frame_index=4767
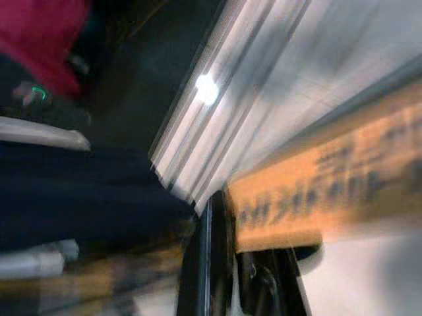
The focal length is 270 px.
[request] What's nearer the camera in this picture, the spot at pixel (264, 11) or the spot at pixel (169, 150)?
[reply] spot at pixel (264, 11)
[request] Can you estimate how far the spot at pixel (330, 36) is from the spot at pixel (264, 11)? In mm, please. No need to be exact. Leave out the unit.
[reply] 228
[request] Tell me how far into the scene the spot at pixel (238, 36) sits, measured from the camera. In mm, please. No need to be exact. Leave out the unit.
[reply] 882
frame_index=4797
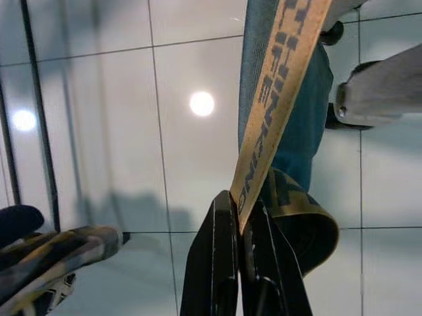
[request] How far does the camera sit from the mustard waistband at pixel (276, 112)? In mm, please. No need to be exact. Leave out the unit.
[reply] 66
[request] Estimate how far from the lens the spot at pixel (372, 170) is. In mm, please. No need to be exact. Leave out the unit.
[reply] 708
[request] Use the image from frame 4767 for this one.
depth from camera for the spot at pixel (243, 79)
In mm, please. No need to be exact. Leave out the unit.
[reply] 857
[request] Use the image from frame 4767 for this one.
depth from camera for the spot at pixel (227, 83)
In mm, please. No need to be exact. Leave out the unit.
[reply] 888
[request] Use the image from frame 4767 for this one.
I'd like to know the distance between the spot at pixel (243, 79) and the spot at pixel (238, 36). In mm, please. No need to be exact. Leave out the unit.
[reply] 156
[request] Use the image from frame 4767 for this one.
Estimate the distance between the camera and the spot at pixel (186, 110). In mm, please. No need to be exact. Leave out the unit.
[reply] 977
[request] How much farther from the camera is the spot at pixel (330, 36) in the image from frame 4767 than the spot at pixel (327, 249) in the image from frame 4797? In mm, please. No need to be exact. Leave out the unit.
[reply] 619
